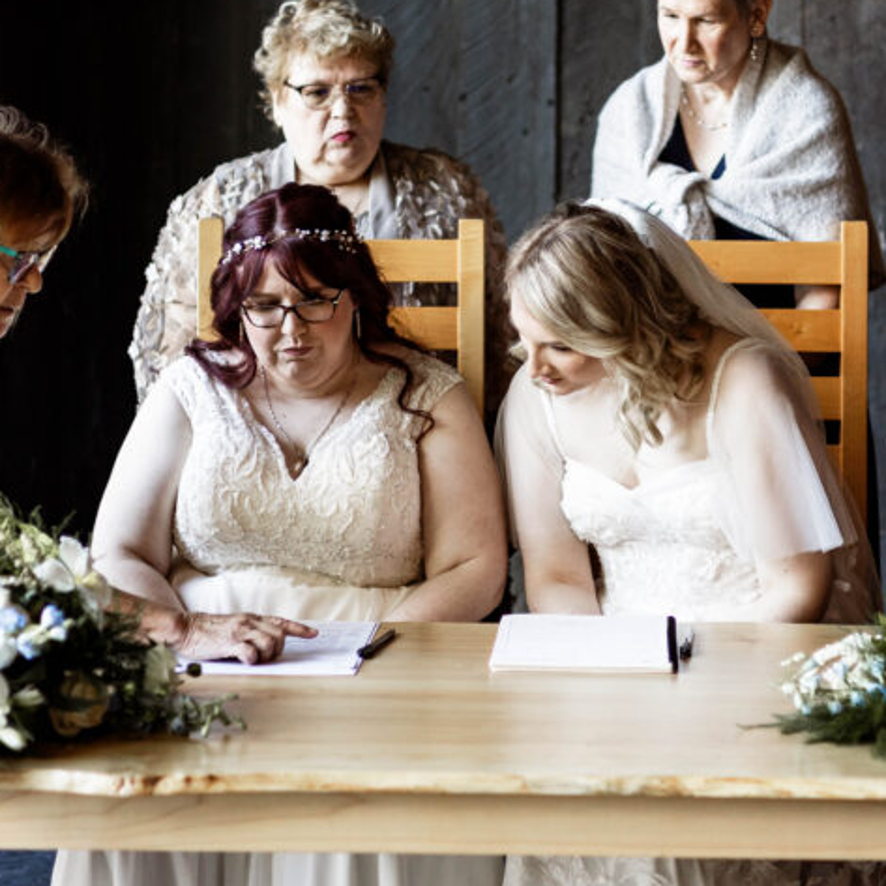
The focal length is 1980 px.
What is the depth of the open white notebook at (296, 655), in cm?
228.3
